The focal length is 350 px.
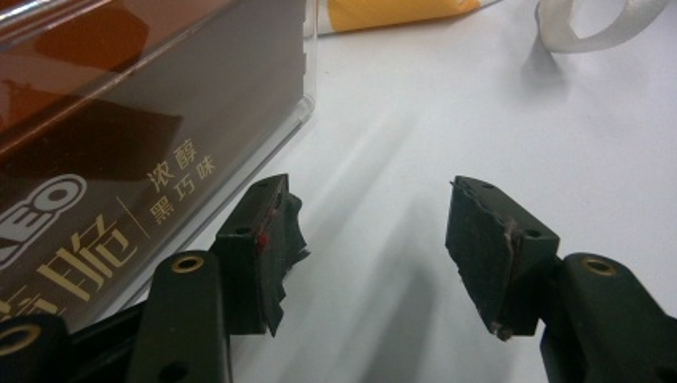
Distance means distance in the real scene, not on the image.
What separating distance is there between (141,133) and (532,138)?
0.510 feet

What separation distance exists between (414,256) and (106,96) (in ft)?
0.33

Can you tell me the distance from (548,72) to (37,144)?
0.709 ft

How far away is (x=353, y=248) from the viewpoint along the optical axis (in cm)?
12.1

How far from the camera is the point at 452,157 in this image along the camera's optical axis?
0.485 ft

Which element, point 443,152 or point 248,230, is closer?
point 248,230

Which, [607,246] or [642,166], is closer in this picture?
[607,246]

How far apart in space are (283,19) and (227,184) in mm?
58

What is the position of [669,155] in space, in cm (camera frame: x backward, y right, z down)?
(-15.7, 15.1, -1.7)

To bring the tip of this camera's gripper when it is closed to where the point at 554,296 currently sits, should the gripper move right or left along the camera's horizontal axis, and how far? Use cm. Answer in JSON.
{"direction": "right", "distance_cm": 3.1}

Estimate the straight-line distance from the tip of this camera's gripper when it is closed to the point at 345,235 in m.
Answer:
0.02

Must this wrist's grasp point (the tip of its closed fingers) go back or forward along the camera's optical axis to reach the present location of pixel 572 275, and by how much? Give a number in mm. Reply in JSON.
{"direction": "back", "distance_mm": 50}

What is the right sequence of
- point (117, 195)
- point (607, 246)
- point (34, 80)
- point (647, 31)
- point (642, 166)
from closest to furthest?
point (34, 80) → point (117, 195) → point (607, 246) → point (642, 166) → point (647, 31)

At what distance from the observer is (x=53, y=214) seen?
0.229 feet

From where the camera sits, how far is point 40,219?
0.07 m

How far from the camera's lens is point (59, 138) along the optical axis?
6.5 centimetres

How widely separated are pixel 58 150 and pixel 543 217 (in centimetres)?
15.1

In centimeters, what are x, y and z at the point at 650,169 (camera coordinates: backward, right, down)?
(-15.2, 13.8, -1.0)

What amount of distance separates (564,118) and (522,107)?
2.0 cm

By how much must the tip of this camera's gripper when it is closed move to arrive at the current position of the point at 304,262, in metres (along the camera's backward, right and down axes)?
(-0.005, -0.021, 0.022)

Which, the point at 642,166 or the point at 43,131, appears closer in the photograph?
the point at 43,131

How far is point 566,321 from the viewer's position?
0.06 m

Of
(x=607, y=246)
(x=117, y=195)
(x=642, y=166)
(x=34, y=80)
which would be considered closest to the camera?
(x=34, y=80)

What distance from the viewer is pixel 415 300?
0.11 meters

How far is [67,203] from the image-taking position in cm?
7.2

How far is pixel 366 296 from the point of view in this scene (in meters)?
0.11

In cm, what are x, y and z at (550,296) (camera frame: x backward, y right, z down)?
(-6.7, 4.1, 2.0)
